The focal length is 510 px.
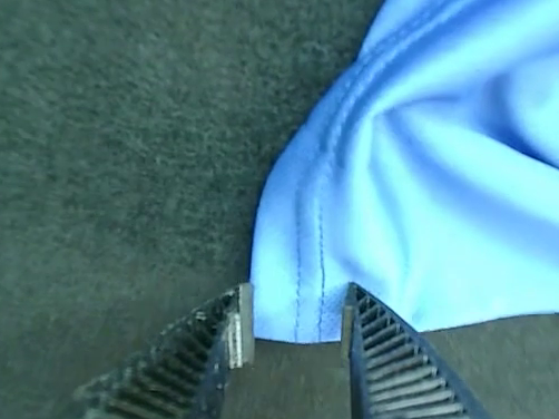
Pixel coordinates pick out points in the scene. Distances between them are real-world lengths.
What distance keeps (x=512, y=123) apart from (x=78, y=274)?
13.1cm

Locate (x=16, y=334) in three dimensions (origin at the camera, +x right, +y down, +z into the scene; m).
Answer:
(-0.083, 0.039, 0.162)

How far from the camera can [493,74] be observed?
0.417 feet

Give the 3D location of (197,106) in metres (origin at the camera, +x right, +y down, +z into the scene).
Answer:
(-0.022, -0.028, 0.139)

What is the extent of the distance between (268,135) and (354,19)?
3.8 cm

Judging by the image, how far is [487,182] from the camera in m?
0.13

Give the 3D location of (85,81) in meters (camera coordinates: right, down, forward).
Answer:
(-0.051, -0.034, 0.136)

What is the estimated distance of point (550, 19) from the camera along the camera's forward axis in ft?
0.40

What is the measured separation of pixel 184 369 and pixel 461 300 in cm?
8.7

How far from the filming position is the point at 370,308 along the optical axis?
0.406 ft

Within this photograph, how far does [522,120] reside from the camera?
5.04 inches

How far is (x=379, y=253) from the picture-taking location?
0.14 meters

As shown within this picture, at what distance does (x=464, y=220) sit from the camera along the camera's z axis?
0.457ft

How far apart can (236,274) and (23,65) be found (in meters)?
0.08

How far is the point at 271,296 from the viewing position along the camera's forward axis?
14.0cm

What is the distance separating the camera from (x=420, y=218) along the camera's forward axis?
0.14m

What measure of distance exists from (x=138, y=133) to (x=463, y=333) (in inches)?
4.75

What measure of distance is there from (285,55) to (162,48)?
1.27 inches
